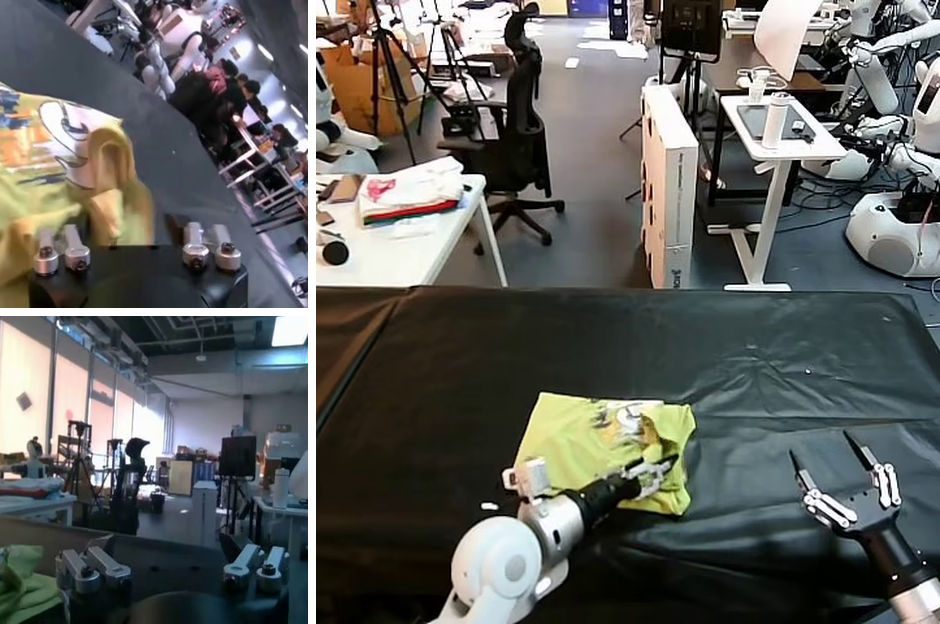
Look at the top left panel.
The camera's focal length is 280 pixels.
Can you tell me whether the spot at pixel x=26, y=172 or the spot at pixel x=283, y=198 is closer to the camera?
spot at pixel x=26, y=172
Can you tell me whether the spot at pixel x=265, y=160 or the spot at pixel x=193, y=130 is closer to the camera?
spot at pixel x=193, y=130
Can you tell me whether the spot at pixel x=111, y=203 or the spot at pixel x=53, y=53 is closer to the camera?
spot at pixel x=111, y=203
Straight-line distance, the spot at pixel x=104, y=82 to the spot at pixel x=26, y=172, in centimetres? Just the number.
32.1
